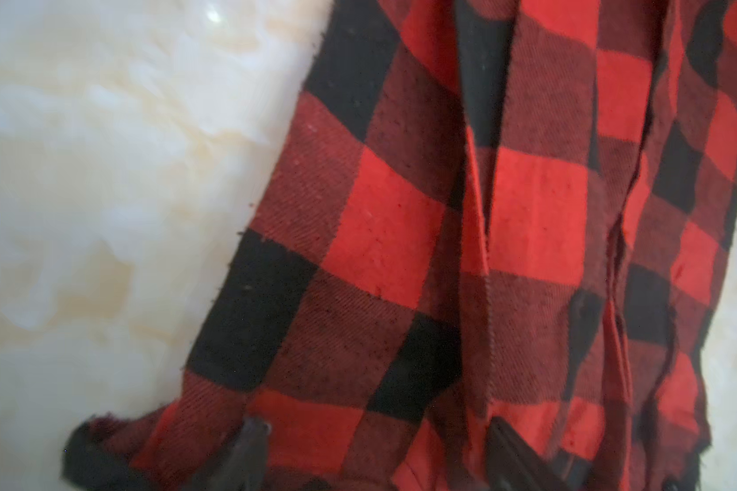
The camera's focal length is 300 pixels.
Query: Would turning the camera to the right make the black button at (670, 485) drift toward the edge of the frame?
Result: No
Query: Does a leftward nudge carry the dark plaid shirt at (493, 255) toward the centre or away from the centre of the image?
Result: Toward the centre
